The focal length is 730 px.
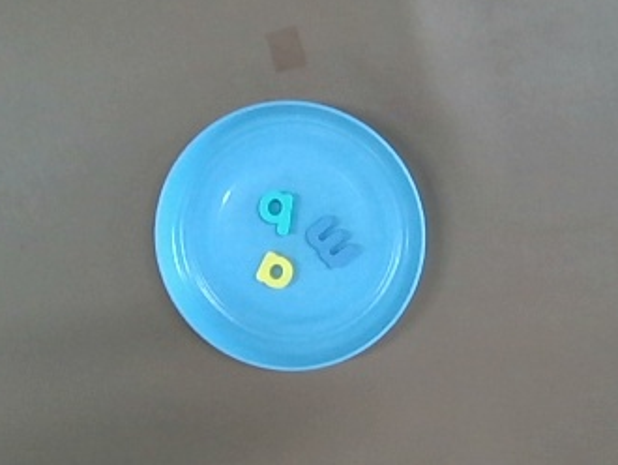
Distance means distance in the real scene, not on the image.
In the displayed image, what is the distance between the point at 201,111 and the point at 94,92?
8.2cm

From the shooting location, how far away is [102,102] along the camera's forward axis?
56.0 centimetres

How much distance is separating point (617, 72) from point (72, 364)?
47.3 centimetres

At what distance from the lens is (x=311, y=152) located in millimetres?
542

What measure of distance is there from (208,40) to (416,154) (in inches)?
6.93

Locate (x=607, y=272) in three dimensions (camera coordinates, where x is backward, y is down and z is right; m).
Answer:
(-0.535, 0.031, 0.228)

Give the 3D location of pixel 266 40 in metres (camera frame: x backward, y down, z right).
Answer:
(-0.542, -0.142, -0.030)

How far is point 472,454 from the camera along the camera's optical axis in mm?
560

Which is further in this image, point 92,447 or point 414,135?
point 92,447

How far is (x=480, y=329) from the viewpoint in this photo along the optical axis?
0.55 meters

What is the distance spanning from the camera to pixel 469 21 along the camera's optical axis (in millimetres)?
526

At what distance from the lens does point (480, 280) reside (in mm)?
545

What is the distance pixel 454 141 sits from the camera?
537mm

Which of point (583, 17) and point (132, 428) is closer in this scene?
point (583, 17)

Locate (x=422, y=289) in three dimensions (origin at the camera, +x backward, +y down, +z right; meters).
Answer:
(-0.550, 0.044, 0.087)

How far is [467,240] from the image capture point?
54.3cm

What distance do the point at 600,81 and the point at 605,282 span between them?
0.15 m

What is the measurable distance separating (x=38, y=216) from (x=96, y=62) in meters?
0.12

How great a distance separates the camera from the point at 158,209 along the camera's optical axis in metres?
0.54

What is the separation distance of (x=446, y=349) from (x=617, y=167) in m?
0.19
